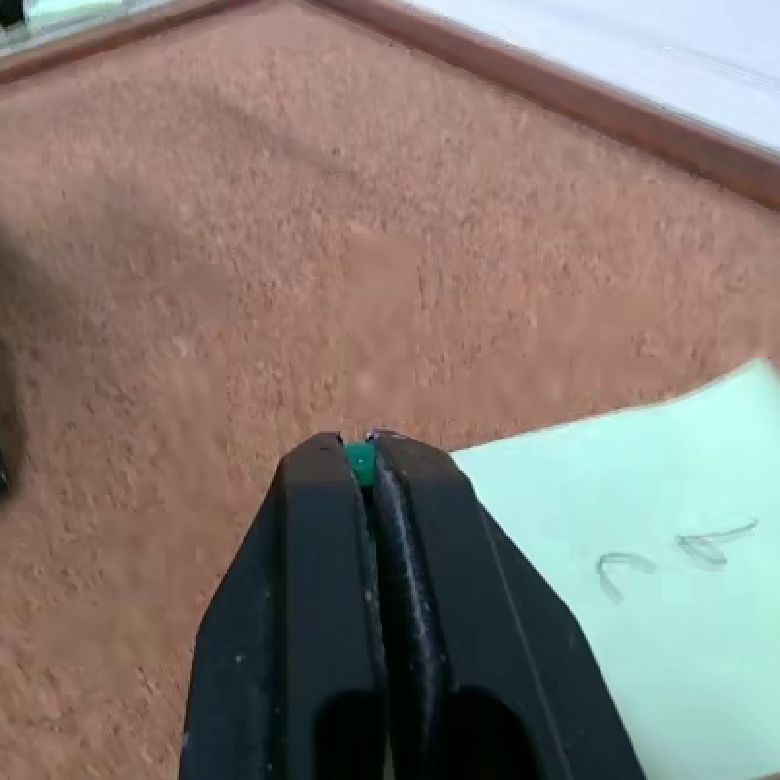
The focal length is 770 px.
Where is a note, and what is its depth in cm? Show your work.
Position in the image: (722, 548)
Edge pixels: (654, 406), (767, 775)
Size in pixels = √((767 - 654)² + (775 - 406)²) = 386 px
Physical size ≈ 5.5 cm
Depth = focal length × physical size / size in pixels = 770 × 5.5 / 386 = 11.0 cm
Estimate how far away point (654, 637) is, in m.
0.10
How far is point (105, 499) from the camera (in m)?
0.12
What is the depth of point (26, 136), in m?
0.22
